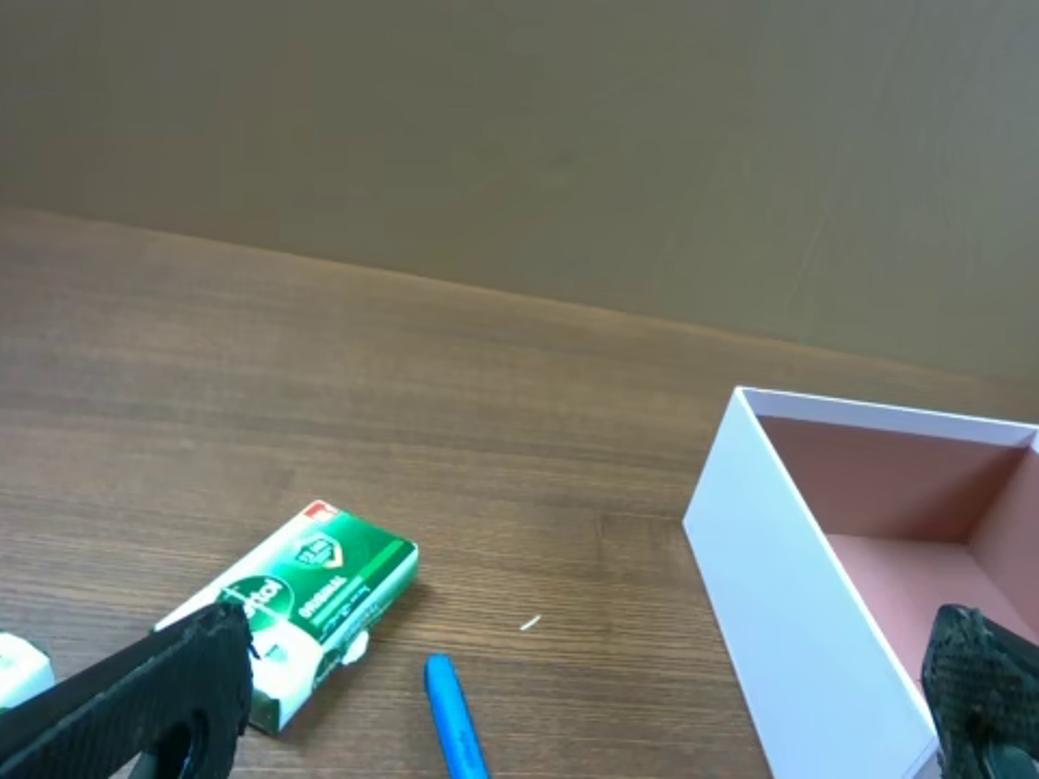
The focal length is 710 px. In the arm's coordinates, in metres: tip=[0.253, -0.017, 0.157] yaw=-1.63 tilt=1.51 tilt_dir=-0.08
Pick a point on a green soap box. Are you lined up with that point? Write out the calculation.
Green soap box: pixel (319, 581)
Where the gripper would land if lowered straight down: below the image
Gap right in the image ~ -0.075 m
Gap up in the image ~ 0.134 m
Image right, in the arm's axes = (cos(yaw), sin(yaw)) = (cos(-1.63), sin(-1.63)) = (-0.059, -0.998)
Image up, in the arm's axes = (-sin(yaw), cos(yaw)) = (0.998, -0.059)
Move = gap right * image right + gap up * image up = -0.075 * (-0.059, -0.998) + 0.134 * (0.998, -0.059) = (0.138, 0.067) m
Target = tip + move = (0.253, -0.017) + (0.138, 0.067) = (0.391, 0.050) m
Distance to move = sqrt(0.138**2 + 0.067**2) = 0.153 m
Lined up (within 0.02 m)? 0.153 >= 0.02, so no
